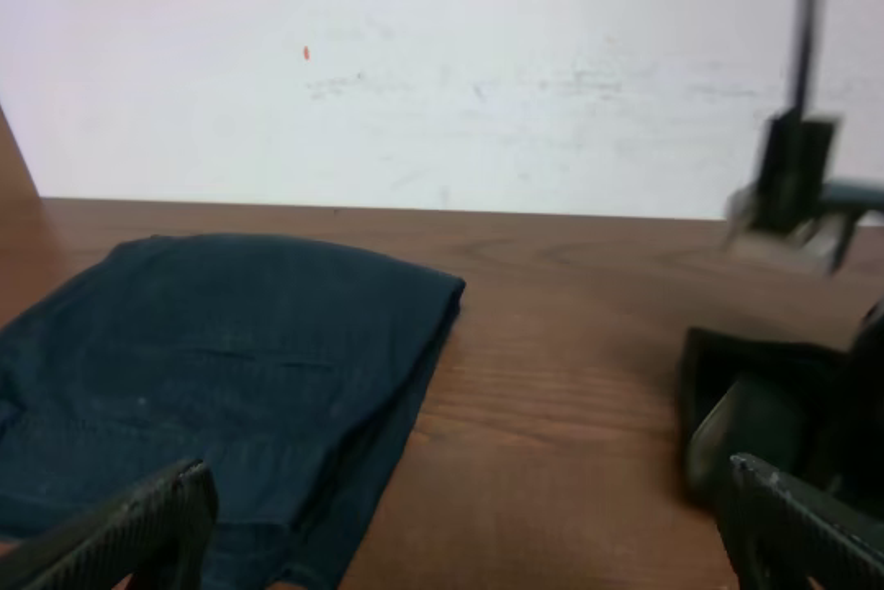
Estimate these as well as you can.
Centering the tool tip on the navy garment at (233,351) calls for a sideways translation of 0.141 m to the left.
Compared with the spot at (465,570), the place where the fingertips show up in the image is higher.
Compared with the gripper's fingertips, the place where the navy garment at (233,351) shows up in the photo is higher.
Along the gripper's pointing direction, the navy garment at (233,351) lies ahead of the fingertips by 0.198 m.
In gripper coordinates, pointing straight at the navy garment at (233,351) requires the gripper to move down.
